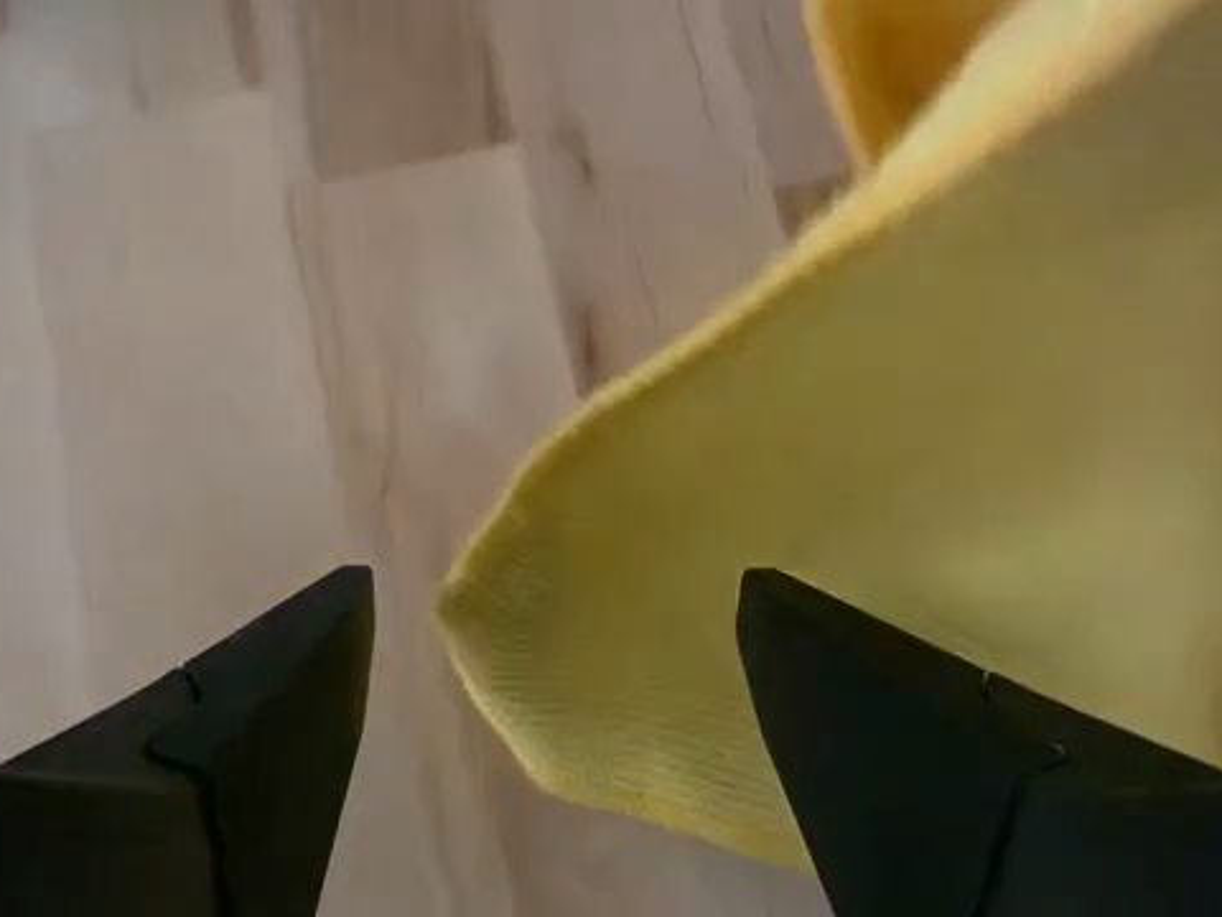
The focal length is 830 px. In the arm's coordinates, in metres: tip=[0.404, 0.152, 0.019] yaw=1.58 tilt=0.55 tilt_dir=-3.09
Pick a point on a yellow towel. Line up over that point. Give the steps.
Yellow towel: at (976, 424)
Spot straight below the gripper: (565, 614)
Error right in the picture ≈ 0.070 m
Error up in the picture ≈ 0.030 m
Picture right, in the arm's axes = (cos(yaw), sin(yaw)) = (cos(1.58), sin(1.58)) = (-0.009, 1.000)
Picture up, in the arm's axes = (-sin(yaw), cos(yaw)) = (-1.000, -0.009)
Move = error right × picture right + error up × picture up = 0.070 × (-0.009, 1.000) + 0.030 × (-1.000, -0.009) = (-0.031, 0.070) m
New position = tip + move = (0.404, 0.152) + (-0.031, 0.070) = (0.373, 0.222) m
Distance to move = √((-0.031)² + 0.070²) = 0.077 m
Lined up already (within 0.02 m)? 0.077 ≥ 0.02, so no
